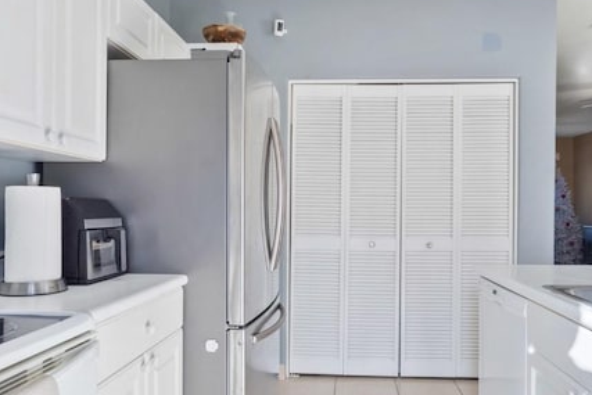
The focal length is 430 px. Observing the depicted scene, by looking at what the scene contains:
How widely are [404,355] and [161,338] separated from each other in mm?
1967

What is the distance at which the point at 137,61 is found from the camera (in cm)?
178

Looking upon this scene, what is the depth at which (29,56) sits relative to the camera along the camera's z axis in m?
1.40

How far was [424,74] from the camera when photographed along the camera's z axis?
3037 mm

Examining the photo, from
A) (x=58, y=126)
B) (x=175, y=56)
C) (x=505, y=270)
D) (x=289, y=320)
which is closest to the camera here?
(x=58, y=126)

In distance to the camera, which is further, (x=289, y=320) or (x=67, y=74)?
(x=289, y=320)

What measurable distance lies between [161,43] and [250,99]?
2.79 ft

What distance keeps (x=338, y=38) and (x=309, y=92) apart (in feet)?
1.46

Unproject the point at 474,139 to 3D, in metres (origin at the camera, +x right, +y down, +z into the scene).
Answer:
(1.25, -0.40, 2.94)

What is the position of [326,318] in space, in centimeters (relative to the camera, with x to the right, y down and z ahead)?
(22, 85, 302)

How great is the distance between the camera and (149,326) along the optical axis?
142 centimetres

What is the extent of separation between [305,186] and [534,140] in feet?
5.33

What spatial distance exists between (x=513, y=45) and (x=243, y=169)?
232 cm

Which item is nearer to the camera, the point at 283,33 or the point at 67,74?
the point at 67,74

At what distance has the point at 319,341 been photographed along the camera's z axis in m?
3.01

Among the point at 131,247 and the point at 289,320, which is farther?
the point at 289,320

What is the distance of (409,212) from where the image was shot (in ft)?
9.78

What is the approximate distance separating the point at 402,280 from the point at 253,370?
1.50 metres

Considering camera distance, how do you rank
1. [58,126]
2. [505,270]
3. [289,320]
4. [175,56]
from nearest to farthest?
[58,126] → [505,270] → [175,56] → [289,320]

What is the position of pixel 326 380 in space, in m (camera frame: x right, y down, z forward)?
(0.22, 1.27, 2.95)

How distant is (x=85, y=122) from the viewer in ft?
5.40

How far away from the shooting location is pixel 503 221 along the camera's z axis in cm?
288

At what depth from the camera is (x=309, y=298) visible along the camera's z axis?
3.04 m
